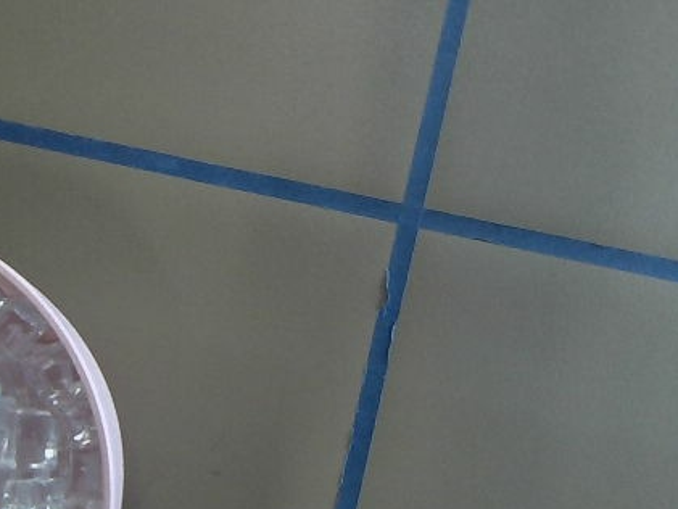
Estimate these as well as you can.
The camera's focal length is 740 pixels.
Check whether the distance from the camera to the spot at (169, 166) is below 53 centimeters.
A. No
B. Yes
B
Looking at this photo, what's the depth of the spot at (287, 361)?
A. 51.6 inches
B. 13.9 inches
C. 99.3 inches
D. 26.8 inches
B
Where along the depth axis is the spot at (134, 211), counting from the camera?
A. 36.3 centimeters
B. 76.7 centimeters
A
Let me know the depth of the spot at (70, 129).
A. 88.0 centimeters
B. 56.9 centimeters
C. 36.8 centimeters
C
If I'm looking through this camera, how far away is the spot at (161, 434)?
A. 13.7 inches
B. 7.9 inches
A
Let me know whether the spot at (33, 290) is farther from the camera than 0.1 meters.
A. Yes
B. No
A
